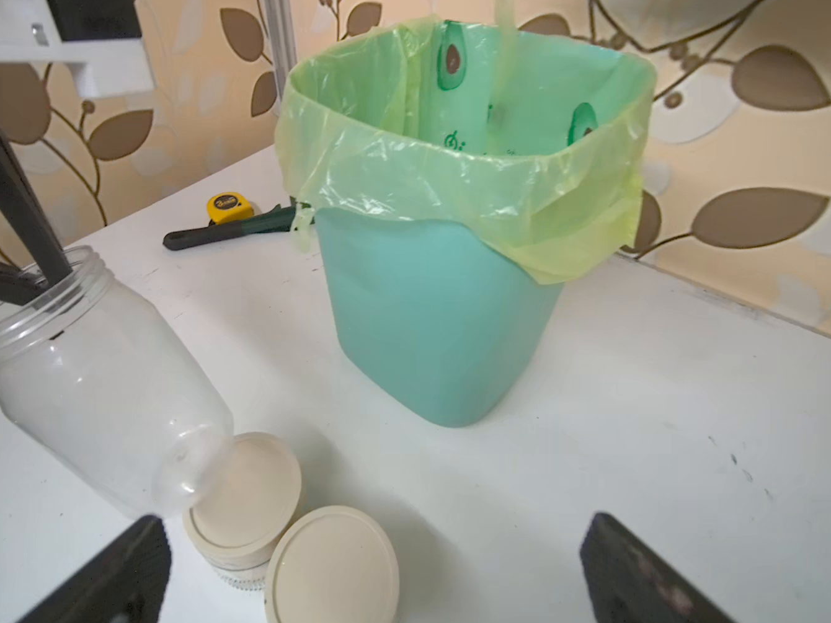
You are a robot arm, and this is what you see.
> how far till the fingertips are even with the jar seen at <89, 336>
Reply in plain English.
About 4.3 inches, forward only.
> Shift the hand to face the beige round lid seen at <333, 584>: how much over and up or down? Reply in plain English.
0.9 inches left and 6.4 inches down.
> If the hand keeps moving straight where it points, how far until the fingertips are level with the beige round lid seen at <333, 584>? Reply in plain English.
About 3.5 inches.
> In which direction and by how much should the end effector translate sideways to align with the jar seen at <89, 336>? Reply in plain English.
About 5.4 inches left.
